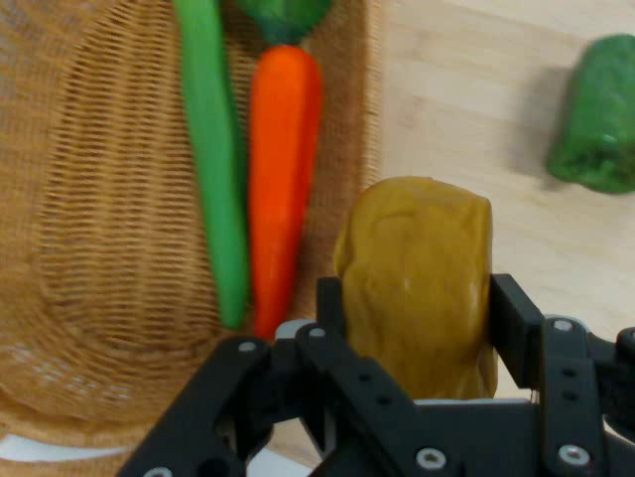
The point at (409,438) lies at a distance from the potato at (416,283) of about 76 mm.
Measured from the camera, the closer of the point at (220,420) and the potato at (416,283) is the point at (220,420).
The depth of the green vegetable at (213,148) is 349 mm.
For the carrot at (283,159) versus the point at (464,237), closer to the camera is the point at (464,237).
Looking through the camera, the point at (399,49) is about 410 mm away.
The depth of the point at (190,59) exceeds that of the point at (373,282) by 193 mm.
